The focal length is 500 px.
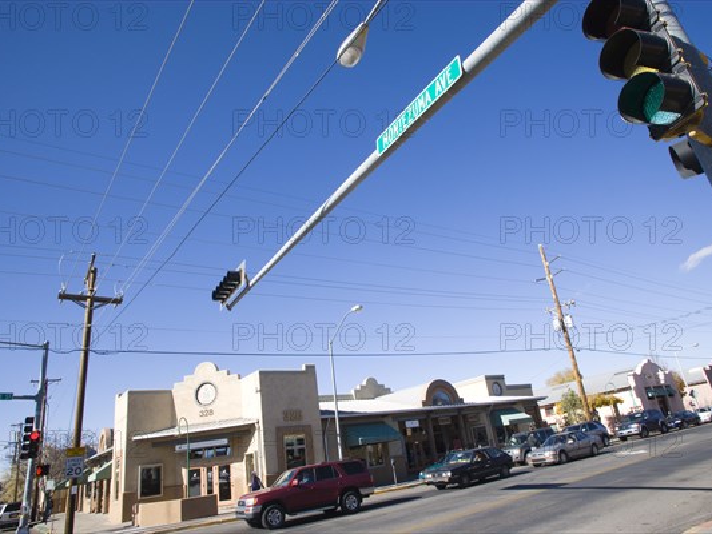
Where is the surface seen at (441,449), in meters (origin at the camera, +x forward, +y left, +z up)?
(37.56, -6.42, -13.69)

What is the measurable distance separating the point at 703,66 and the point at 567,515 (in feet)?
34.8

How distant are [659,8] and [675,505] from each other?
11.0 m

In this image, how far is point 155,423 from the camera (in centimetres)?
3023

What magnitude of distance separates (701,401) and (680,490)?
216 ft

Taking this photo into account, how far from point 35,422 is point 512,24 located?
82.6ft

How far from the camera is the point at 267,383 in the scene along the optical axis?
2927 centimetres

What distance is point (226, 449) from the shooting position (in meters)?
29.0

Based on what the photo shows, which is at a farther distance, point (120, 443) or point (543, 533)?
point (120, 443)

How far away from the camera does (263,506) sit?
16.3 m

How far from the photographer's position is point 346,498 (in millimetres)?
17849

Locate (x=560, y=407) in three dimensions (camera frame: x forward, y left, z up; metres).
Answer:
(52.90, -21.69, -14.96)

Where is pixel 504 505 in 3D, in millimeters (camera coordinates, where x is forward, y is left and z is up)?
(13775, -4091, -6579)

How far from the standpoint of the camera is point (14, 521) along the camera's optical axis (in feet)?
131

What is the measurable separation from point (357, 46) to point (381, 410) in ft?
97.1

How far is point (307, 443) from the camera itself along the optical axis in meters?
29.5

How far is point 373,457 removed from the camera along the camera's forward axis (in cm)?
3267

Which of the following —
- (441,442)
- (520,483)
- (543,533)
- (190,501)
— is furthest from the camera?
(441,442)

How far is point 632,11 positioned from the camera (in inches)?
126

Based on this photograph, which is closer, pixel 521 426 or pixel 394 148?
pixel 394 148

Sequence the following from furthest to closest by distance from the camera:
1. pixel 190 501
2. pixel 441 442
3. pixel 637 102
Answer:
pixel 441 442 → pixel 190 501 → pixel 637 102

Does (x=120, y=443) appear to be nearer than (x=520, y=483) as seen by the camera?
No

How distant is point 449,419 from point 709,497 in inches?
1100
